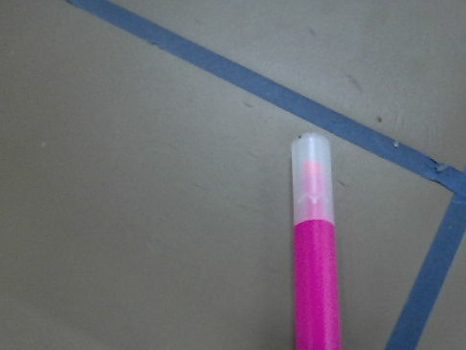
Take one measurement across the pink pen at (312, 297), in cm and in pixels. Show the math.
Actual size ≈ 1.5 cm
Edges: (296, 298), (338, 296)
Apparent size = √((338 - 296)² + (298 - 296)²) = 42 px
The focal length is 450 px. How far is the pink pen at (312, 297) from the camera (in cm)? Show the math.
Depth = focal length · actual size / apparent size = 450 · 1.5 / 42 = 16.1 cm
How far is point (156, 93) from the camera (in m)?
0.192
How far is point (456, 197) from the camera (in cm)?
18.2
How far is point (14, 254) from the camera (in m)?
0.169
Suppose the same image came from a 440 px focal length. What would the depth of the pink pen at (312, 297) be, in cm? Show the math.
Depth = focal length · actual size / apparent size = 440 · 1.5 / 42 = 15.7 cm
